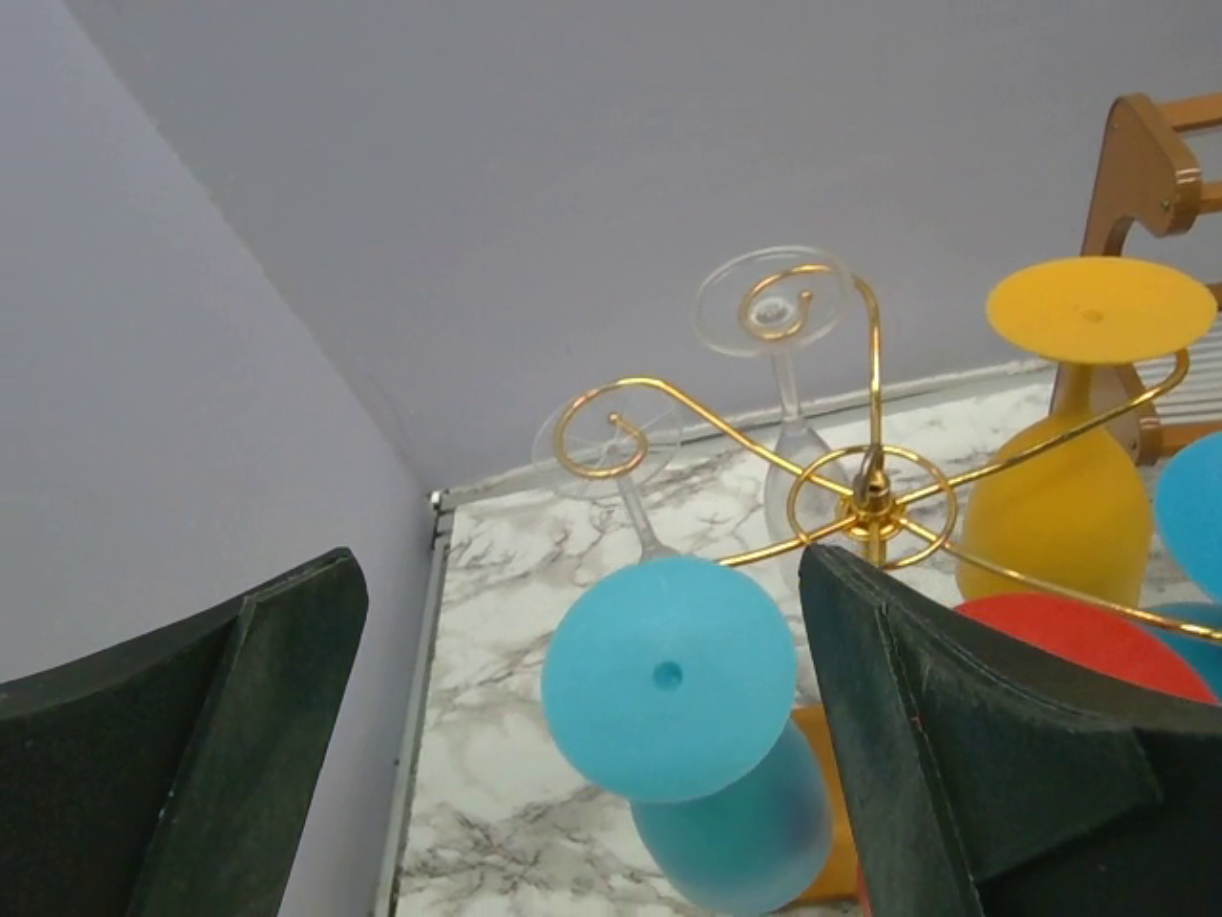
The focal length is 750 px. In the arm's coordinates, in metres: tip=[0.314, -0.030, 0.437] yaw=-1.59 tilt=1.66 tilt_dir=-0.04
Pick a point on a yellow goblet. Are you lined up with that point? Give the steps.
Yellow goblet: at (1062, 516)
Spot straight below the gripper: (669, 743)
Error right in the image ≈ 0.162 m
Error up in the image ≈ 0.119 m
Image right, in the arm's axes = (cos(yaw), sin(yaw)) = (cos(-1.59), sin(-1.59)) = (-0.019, -1.000)
Image up, in the arm's axes = (-sin(yaw), cos(yaw)) = (1.000, -0.019)
Move = error right × image right + error up × image up = 0.162 × (-0.019, -1.000) + 0.119 × (1.000, -0.019) = (0.116, -0.164) m
Target = tip + move = (0.314, -0.030) + (0.116, -0.164) = (0.430, -0.194) m
Length of the move = √(0.116² + (-0.164)²) = 0.201 m
Lined up (within 0.02 m)? 0.201 ≥ 0.02, so no
